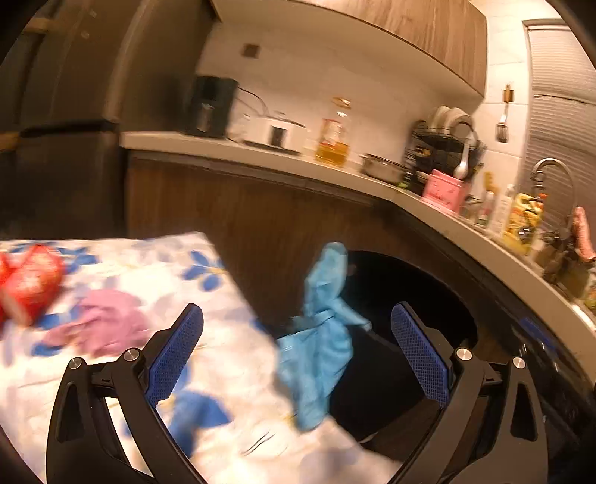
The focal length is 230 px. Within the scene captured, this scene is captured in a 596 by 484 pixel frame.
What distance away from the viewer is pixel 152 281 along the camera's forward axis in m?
0.27

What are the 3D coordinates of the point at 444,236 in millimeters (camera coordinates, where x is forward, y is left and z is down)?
(516, -382, -16)

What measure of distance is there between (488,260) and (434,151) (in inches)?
41.24

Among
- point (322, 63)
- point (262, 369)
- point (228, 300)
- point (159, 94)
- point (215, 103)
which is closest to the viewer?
point (262, 369)

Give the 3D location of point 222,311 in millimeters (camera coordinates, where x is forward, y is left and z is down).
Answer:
(263, 92, 84)

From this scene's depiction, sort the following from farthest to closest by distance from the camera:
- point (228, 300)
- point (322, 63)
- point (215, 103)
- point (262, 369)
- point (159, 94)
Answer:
point (322, 63), point (215, 103), point (159, 94), point (228, 300), point (262, 369)

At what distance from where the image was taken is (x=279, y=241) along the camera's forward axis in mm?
805

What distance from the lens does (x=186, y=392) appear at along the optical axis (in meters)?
0.15

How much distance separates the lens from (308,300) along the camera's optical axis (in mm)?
203

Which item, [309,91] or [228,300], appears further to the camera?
[309,91]

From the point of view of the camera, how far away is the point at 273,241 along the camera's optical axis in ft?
2.64

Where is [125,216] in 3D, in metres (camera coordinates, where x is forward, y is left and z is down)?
(0.694, 0.654, -0.099)

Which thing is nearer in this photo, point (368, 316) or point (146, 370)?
point (146, 370)

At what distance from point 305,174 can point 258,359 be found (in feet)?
1.95

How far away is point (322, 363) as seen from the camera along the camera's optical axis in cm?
17.0

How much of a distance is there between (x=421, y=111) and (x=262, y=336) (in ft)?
5.05

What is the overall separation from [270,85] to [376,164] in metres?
0.70

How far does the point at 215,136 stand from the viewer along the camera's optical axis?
898mm

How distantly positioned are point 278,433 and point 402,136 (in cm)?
149.5

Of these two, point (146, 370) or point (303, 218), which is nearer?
point (146, 370)

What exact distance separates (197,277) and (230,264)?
52.2 cm

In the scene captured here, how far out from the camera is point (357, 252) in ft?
1.11

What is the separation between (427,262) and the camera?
0.57m
